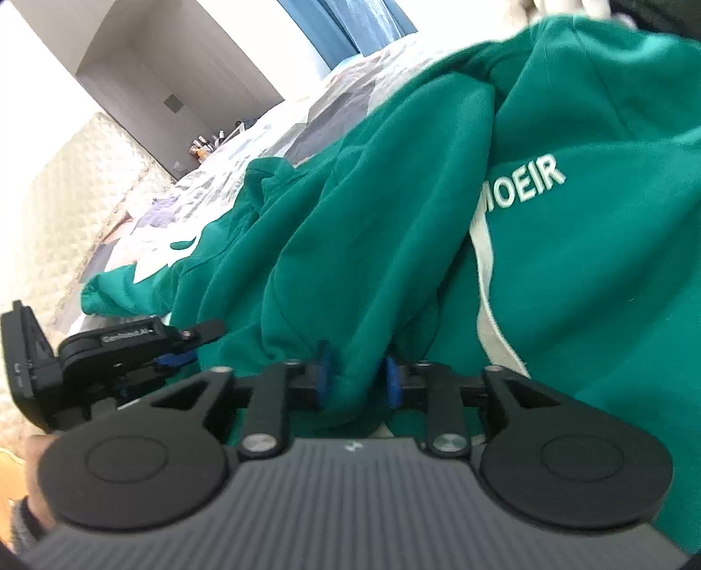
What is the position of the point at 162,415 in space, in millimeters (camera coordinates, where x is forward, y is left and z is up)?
(57, 43, -31)

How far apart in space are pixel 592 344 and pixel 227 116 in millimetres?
1630

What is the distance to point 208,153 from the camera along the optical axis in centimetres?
120.3

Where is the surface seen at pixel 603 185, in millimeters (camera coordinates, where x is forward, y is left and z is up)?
(131, -130, 46)

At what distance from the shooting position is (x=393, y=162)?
194mm

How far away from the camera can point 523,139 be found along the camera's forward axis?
18.2 centimetres

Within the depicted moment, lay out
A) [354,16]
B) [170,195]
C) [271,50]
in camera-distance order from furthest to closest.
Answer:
[271,50], [354,16], [170,195]

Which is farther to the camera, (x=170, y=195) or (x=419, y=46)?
(x=170, y=195)

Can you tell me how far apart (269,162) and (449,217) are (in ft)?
1.027

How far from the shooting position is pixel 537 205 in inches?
5.98

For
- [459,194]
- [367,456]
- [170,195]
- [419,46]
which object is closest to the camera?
[367,456]

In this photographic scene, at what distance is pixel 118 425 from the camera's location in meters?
0.050

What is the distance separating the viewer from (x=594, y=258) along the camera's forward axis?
0.116 m

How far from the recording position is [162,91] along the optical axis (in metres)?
1.164

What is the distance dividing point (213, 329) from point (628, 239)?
28.1 centimetres

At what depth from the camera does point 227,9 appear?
1.012 meters

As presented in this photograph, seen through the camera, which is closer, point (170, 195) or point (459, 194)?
point (459, 194)

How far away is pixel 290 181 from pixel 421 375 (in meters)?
0.302

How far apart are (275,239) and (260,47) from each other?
1.395 metres

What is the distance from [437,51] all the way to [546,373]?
56.8cm

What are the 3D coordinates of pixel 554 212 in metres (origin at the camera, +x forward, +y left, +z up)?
(0.143, -0.101, 0.031)

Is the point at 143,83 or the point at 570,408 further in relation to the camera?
the point at 143,83

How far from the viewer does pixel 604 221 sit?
0.120m
